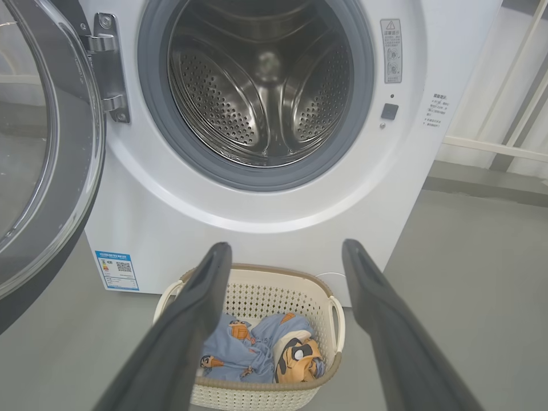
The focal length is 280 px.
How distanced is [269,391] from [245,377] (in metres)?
0.077

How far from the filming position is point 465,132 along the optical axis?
1.212 m

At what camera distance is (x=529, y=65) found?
1050mm

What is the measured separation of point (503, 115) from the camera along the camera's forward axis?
1173 mm

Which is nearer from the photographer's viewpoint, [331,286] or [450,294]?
[331,286]

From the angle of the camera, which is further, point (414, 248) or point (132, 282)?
point (414, 248)

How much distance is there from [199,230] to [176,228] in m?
0.038

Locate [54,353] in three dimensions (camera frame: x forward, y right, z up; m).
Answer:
(0.498, -0.374, -0.253)

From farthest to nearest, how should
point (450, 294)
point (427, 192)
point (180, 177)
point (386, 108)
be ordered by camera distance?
point (427, 192) → point (450, 294) → point (180, 177) → point (386, 108)

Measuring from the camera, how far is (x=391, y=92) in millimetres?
392

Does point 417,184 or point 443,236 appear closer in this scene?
point 417,184

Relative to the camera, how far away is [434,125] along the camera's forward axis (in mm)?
402

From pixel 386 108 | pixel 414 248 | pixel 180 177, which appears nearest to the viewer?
pixel 386 108

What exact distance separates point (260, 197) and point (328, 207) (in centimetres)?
12.1

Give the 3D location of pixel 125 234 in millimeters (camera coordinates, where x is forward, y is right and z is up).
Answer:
(506, -256, -51)

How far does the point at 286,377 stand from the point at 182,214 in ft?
0.983

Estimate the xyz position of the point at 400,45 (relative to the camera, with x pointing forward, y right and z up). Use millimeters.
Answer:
(357, 168, 213)

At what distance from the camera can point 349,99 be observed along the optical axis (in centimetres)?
40.6

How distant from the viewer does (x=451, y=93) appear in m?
0.376

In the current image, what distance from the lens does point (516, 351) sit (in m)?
0.585

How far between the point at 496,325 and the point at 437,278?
0.167m

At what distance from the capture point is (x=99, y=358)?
0.499 metres

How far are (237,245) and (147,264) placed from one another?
17.4 centimetres
